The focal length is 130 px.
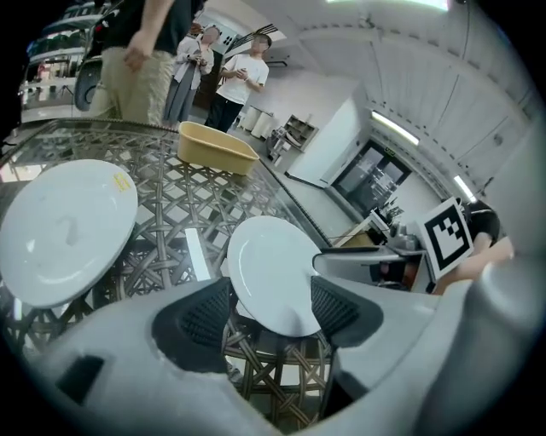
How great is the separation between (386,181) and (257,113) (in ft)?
16.074

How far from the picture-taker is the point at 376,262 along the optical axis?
0.111 metres

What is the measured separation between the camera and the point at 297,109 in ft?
8.996

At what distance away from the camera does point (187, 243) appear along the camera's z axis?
0.120 m

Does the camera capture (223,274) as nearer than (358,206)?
Yes

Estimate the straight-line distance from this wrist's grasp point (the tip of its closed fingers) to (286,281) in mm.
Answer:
48

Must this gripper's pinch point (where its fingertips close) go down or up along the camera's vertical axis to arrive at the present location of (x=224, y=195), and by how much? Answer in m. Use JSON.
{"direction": "up", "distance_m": 0.087}

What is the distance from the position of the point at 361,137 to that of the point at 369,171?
131.1 centimetres

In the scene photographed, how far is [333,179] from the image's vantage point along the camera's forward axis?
15.348 ft

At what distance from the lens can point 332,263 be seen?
140 millimetres

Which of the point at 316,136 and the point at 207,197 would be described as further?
the point at 316,136

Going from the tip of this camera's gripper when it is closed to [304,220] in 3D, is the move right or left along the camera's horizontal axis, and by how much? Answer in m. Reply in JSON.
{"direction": "right", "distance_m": 0.066}

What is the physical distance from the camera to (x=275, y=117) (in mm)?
3156

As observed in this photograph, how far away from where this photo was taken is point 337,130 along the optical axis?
105.78 inches

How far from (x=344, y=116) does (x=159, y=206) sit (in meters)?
3.759

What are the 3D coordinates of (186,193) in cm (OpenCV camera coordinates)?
(-12.2, -3.0, 16.2)

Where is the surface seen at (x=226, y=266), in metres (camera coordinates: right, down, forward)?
(-0.050, 0.057, 0.131)

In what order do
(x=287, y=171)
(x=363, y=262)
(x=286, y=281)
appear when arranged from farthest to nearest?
1. (x=287, y=171)
2. (x=286, y=281)
3. (x=363, y=262)

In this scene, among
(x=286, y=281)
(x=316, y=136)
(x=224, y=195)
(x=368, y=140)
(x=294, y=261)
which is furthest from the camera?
(x=368, y=140)

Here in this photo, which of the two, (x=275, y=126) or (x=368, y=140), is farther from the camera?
(x=368, y=140)

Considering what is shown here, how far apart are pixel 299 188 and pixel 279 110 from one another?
2.403 metres

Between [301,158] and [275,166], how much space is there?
2.128ft

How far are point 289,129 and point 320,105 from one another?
969 mm

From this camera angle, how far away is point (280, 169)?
2.961 meters

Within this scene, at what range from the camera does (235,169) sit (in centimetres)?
25.6

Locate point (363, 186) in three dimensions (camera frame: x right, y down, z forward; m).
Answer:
(3.421, -1.057, 4.184)

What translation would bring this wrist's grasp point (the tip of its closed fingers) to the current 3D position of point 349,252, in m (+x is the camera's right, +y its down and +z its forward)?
(0.086, -0.007, 0.031)
